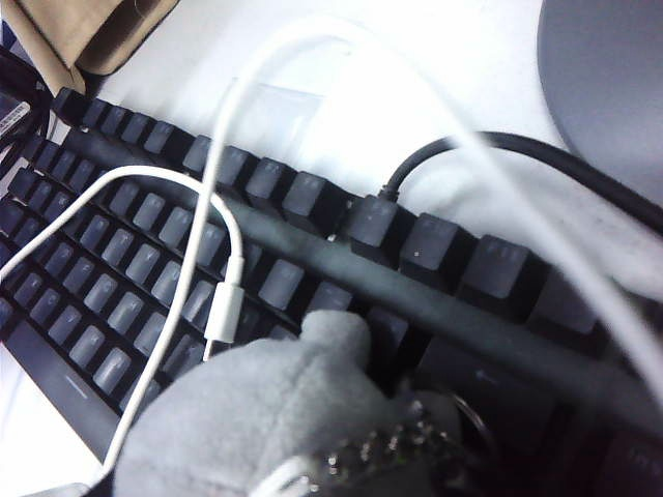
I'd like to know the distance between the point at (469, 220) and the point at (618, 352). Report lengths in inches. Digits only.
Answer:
2.9
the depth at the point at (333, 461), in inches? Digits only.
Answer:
2.7
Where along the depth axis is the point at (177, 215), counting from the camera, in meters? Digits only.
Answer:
0.180
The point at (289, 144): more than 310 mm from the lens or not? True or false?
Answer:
False
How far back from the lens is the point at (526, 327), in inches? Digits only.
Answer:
4.5
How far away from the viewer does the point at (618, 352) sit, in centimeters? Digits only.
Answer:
10.2
